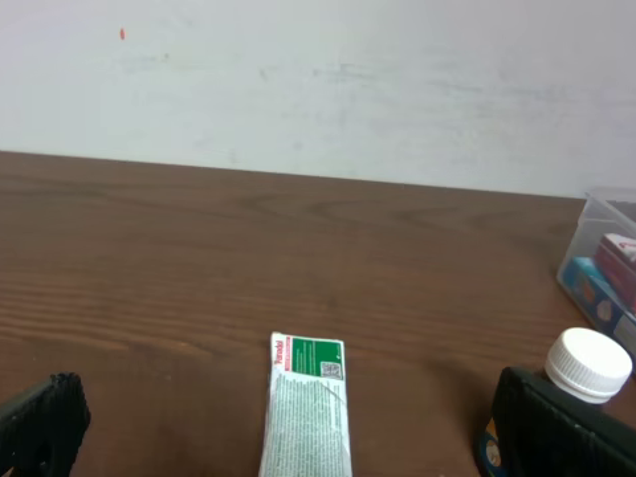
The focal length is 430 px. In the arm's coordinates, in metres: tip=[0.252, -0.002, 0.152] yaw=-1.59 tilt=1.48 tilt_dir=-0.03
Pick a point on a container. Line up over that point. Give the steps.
Container: at (628, 276)
Where the gripper would land: below the picture
Gap right in the picture ≈ 0.296 m
Gap up in the picture ≈ 0.219 m
Picture right, in the arm's axes = (cos(yaw), sin(yaw)) = (cos(-1.59), sin(-1.59)) = (-0.019, -1.000)
Picture up, in the arm's axes = (-sin(yaw), cos(yaw)) = (1.000, -0.019)
Move = gap right * picture right + gap up * picture up = 0.296 * (-0.019, -1.000) + 0.219 * (1.000, -0.019) = (0.213, -0.300) m
New position = tip + move = (0.252, -0.002) + (0.213, -0.300) = (0.465, -0.302) m
Length of the move = sqrt(0.213^2 + (-0.300)^2) = 0.368 m
Lined up already (within 0.02 m)? 0.368 >= 0.02, so no
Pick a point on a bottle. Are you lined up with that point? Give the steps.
Bottle: at (587, 370)
Where the gripper would land: below the picture
Gap right in the picture ≈ 0.146 m
Gap up in the picture ≈ 0.071 m
Picture right, in the arm's axes = (cos(yaw), sin(yaw)) = (cos(-1.59), sin(-1.59)) = (-0.019, -1.000)
Picture up, in the arm's axes = (-sin(yaw), cos(yaw)) = (1.000, -0.019)
Move = gap right * picture right + gap up * picture up = 0.146 * (-0.019, -1.000) + 0.071 * (1.000, -0.019) = (0.068, -0.147) m
New position = tip + move = (0.252, -0.002) + (0.068, -0.147) = (0.320, -0.149) m
Length of the move = sqrt(0.068^2 + (-0.147)^2) = 0.162 m
Lined up (within 0.02 m)? 0.162 >= 0.02, so no
